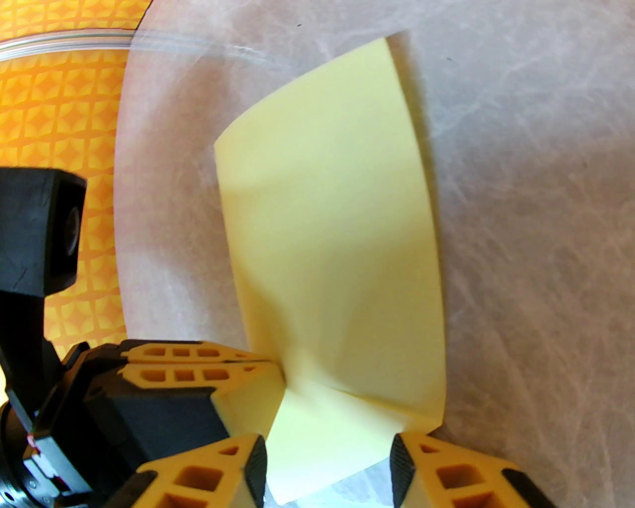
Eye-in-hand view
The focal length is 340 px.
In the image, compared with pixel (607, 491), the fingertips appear higher.
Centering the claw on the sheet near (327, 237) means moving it 0.0 inches left and 1.8 inches up.
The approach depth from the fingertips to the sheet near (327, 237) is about 1.5 inches.
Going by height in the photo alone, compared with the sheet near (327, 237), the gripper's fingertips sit lower.
